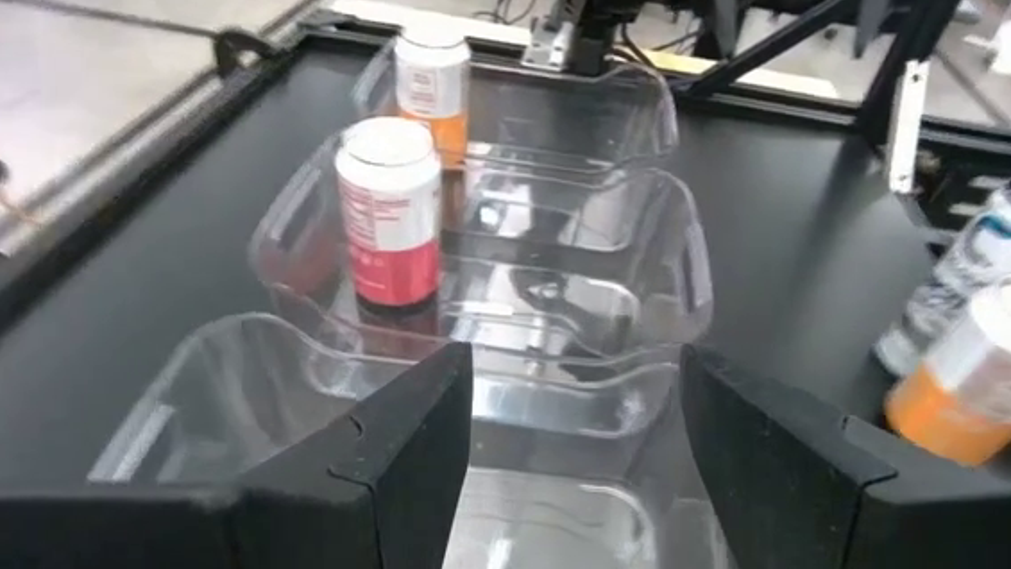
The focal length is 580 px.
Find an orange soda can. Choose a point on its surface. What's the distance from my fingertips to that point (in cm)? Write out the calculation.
Where the fingertips would meet: pixel (586, 371), depth ≈ 11.0 cm
Orange soda can: pixel (430, 50), depth ≈ 48.3 cm
Forward = object depth - fingertip depth = 48.3 - 11.0 = 37.3 cm
Right of the fingertips ≈ -9.6 cm
Down from the fingertips ≈ -20.2 cm
Total distance = √(forward² + right² + down²) = √(37.3² + (-9.6)² + (-20.2)²) = 43.5 cm
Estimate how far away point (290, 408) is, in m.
0.308
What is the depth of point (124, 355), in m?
0.378
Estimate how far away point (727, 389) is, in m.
0.090
